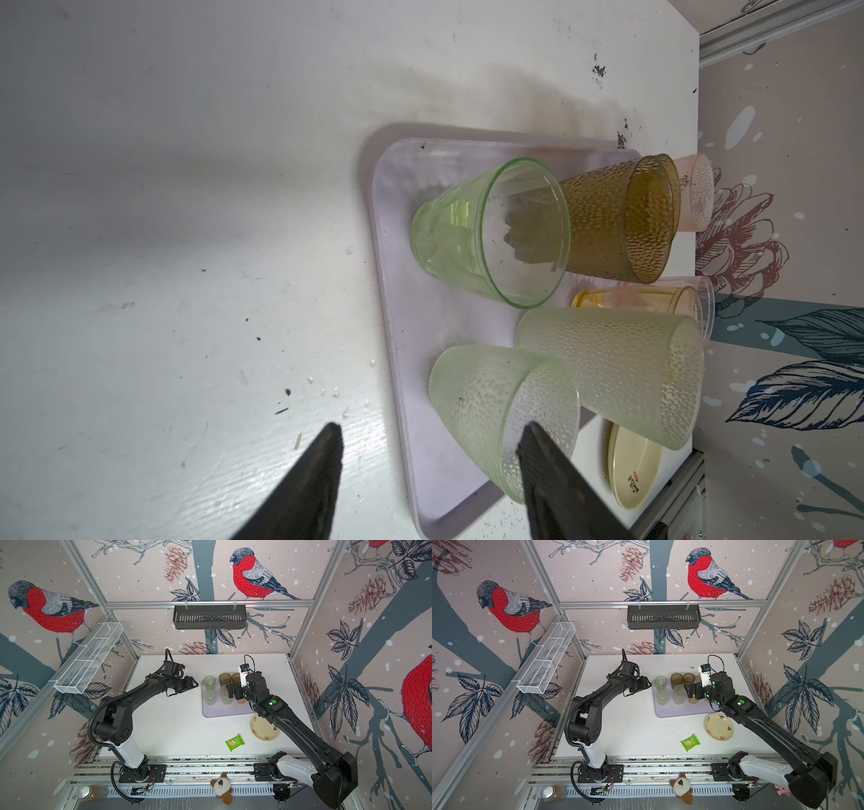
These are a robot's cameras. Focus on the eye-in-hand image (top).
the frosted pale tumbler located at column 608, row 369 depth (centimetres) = 19.6
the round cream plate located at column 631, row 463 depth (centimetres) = 41.6
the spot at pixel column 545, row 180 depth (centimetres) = 17.0
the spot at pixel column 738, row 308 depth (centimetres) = 55.3
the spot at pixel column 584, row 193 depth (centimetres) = 20.0
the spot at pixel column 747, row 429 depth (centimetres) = 55.0
